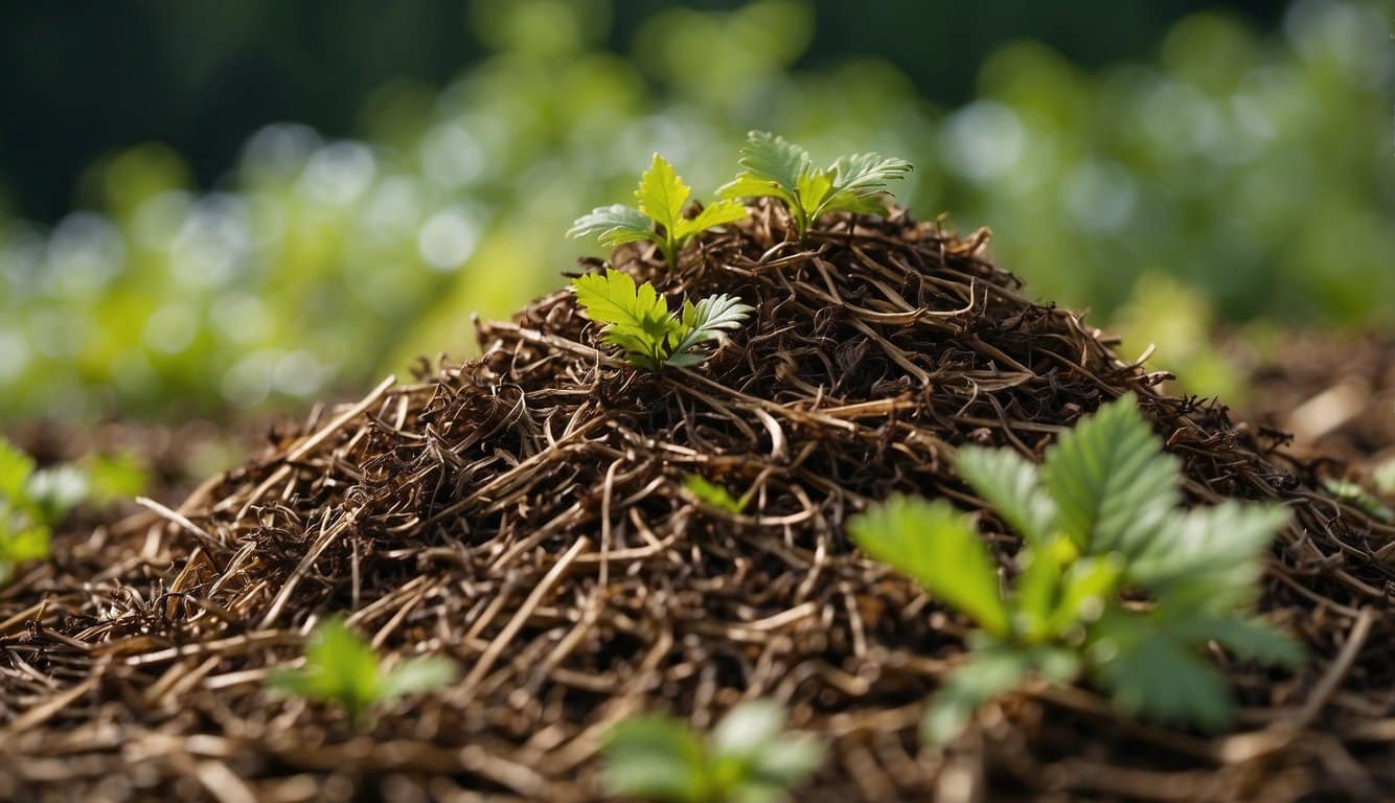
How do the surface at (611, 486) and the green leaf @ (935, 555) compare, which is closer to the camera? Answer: the green leaf @ (935, 555)
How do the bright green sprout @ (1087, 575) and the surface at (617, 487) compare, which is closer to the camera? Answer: the bright green sprout @ (1087, 575)
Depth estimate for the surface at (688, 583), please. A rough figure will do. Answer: 47 cm
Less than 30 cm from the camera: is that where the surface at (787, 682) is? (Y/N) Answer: N
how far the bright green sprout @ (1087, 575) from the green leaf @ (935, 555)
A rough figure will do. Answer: 3 cm
